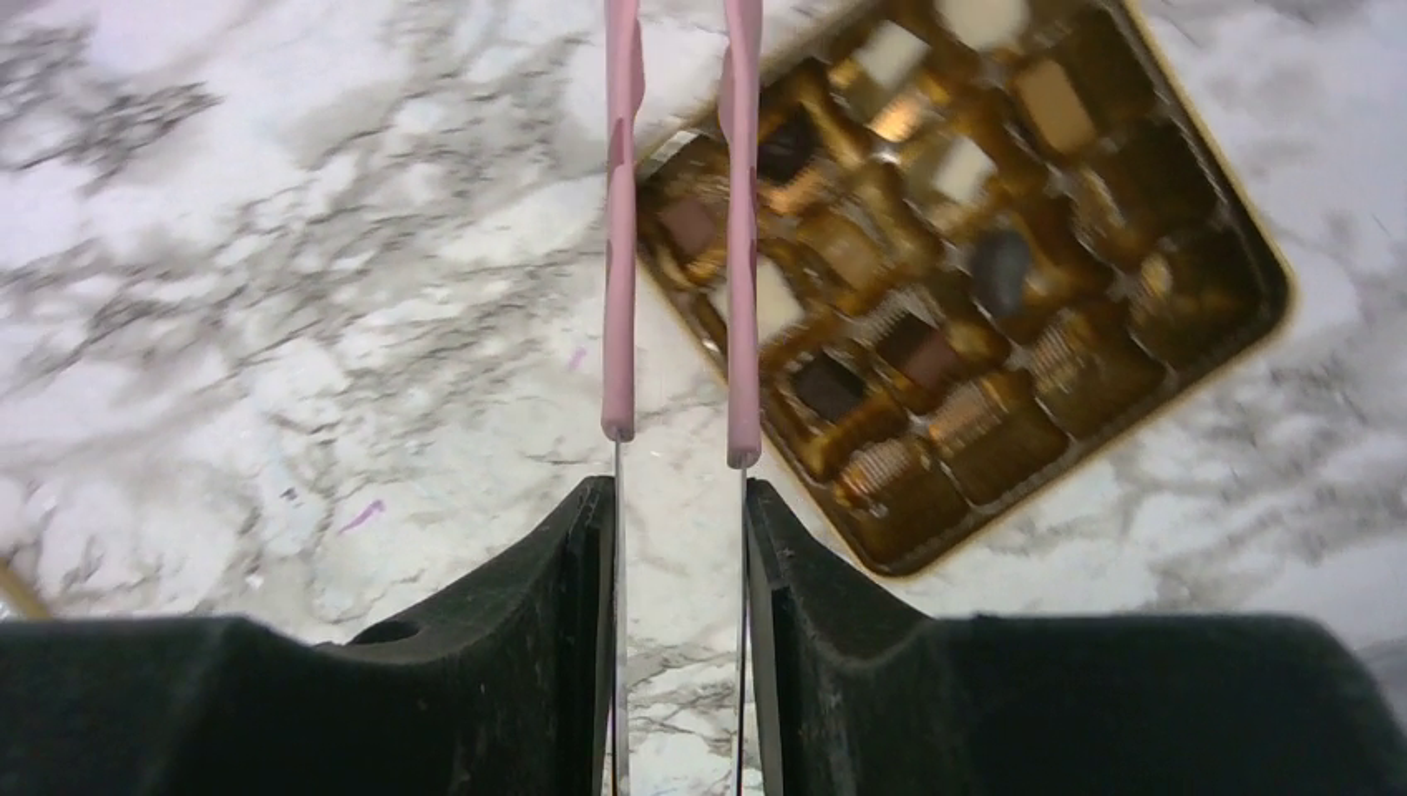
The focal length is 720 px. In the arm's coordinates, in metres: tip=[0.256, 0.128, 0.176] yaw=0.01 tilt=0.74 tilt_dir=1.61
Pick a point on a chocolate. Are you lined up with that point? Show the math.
Chocolate: pixel (828, 385)
Where the gripper would land if lowered straight down: (710, 397)
Error right in the image ≈ 0.047 m
Error up in the image ≈ 0.008 m
Image right, in the arm's axes = (cos(yaw), sin(yaw)) = (cos(0.01), sin(0.01)) = (1.000, 0.010)
Image up, in the arm's axes = (-sin(yaw), cos(yaw)) = (-0.010, 1.000)
Move = error right * image right + error up * image up = 0.047 * (1.000, 0.010) + 0.008 * (-0.010, 1.000) = (0.047, 0.008) m
Goal = tip + move = (0.256, 0.128) + (0.047, 0.008) = (0.303, 0.136) m
Distance to move = sqrt(0.047^2 + 0.008^2) = 0.048 m
Lined up (within 0.02 m)? 0.048 >= 0.02, so no
